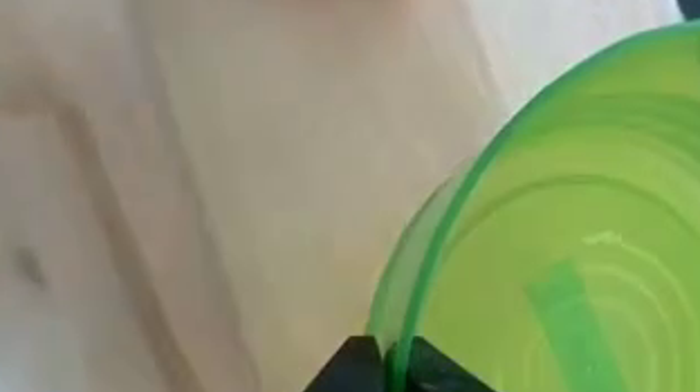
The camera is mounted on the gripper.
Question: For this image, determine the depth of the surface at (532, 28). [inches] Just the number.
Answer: 10.2

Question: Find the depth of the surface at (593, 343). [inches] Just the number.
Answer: 6.1

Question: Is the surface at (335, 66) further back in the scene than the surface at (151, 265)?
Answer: no

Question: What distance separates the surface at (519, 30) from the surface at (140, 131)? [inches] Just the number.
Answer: 7.4

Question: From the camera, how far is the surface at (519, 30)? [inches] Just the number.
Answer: 10.2

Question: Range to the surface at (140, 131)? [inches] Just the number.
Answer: 14.0

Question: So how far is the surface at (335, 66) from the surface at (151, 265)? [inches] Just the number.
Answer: 6.3

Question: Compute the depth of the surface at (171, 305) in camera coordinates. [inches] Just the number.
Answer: 13.5

